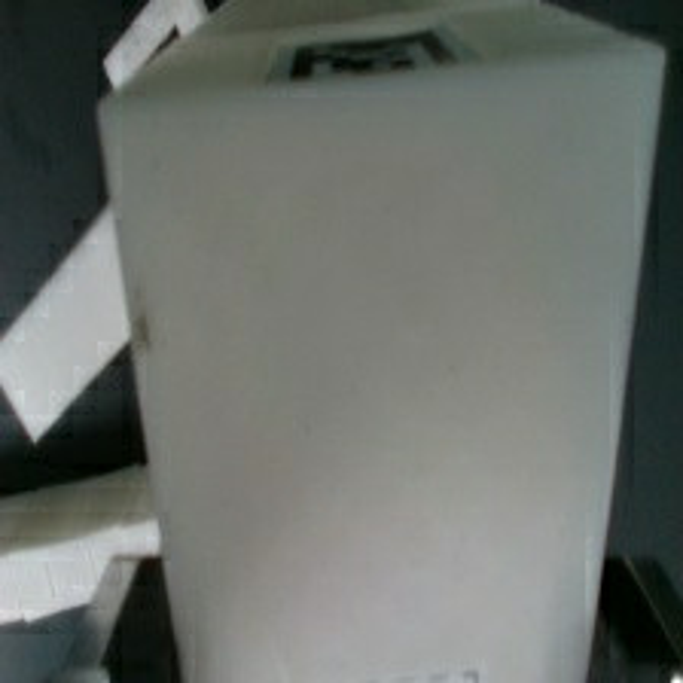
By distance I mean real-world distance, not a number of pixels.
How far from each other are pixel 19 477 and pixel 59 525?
0.034 m

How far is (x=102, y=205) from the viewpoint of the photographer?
0.709 feet

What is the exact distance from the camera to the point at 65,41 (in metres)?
0.201

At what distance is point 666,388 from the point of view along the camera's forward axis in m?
0.262

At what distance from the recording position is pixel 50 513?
223mm

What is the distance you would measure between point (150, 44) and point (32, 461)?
0.419 ft

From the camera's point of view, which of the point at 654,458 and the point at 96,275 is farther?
the point at 654,458

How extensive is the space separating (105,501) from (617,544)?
0.902ft

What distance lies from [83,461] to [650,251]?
28.7 cm

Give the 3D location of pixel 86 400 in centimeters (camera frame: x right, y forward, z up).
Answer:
(-12.4, 23.1, -1.7)

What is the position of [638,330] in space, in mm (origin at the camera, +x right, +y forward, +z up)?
(153, 252, 2)

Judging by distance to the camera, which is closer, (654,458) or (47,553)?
(47,553)

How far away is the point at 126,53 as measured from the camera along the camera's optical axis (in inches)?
8.03

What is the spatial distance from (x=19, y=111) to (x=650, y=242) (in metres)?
0.295

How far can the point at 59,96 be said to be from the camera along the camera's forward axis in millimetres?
206

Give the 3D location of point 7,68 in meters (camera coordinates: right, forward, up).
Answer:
(-0.141, 0.200, 0.063)

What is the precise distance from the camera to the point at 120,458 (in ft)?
0.782

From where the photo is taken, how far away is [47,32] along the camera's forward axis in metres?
0.200

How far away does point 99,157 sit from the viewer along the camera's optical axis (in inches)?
8.36

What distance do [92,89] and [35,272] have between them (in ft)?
0.183
